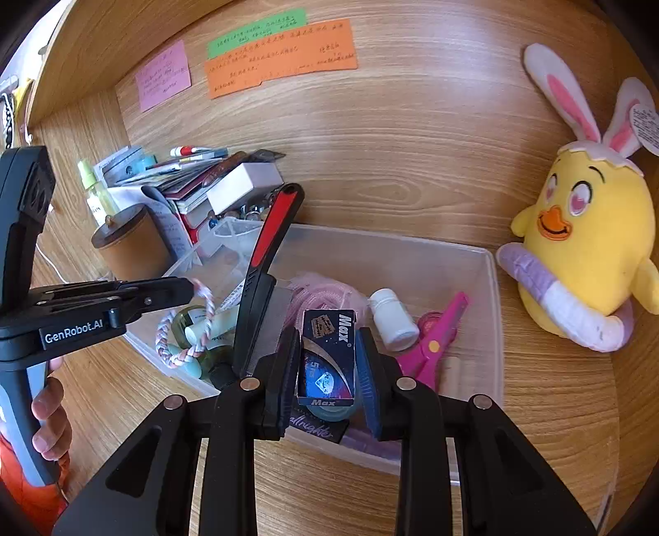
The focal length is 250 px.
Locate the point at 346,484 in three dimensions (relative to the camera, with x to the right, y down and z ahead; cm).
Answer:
(1.5, 14.1, 12.7)

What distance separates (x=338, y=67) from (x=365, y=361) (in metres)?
0.281

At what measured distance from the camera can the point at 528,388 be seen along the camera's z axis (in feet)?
0.476

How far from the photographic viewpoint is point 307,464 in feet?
0.462

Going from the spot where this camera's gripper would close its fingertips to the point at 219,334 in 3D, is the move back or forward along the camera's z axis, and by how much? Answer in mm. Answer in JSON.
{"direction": "forward", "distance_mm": 51}

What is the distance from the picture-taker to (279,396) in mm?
73

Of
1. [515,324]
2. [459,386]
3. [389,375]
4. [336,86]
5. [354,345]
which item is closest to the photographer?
[389,375]

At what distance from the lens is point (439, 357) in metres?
0.168

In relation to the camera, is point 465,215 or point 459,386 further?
point 465,215

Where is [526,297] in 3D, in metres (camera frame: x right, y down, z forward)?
(0.180, 0.021, 0.174)

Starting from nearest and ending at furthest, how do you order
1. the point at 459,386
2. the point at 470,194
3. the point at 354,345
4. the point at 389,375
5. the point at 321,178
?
the point at 389,375
the point at 354,345
the point at 459,386
the point at 470,194
the point at 321,178

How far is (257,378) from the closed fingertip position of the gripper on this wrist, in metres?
0.053

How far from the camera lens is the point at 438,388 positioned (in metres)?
0.157

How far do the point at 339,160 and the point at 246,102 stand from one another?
0.492 feet

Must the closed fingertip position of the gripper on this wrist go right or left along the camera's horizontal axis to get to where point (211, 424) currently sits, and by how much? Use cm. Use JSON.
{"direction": "left", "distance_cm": 3.2}

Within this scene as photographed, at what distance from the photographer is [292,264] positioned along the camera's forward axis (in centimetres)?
26.2

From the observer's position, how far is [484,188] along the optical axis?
0.241 meters

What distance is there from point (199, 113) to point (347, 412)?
0.412m

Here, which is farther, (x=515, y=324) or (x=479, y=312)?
(x=515, y=324)

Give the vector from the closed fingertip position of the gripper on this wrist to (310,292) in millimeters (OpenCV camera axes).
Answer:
(-14, -20, 94)

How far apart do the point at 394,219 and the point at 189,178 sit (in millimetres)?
268

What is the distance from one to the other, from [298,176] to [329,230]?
14.6 cm

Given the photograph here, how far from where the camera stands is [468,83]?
0.172 meters

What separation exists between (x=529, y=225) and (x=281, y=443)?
0.950ft

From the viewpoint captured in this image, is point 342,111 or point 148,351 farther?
point 342,111

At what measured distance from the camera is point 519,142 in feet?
0.612

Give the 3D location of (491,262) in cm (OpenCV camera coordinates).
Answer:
(12.2, -0.8, 15.8)
